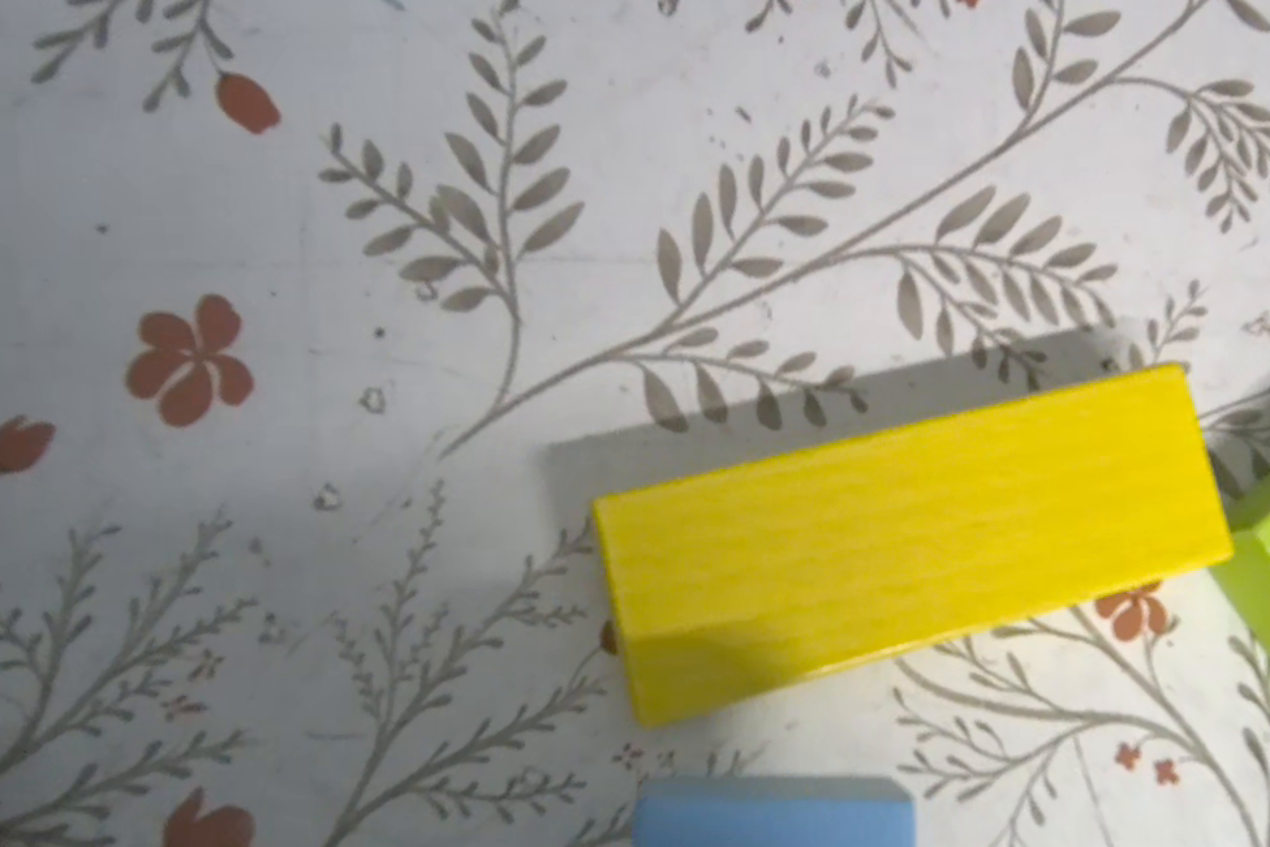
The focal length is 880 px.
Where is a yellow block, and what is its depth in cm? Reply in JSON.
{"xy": [806, 563], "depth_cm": 11.8}
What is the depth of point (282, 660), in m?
0.119
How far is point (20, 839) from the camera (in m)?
0.111
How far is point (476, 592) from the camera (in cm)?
12.4
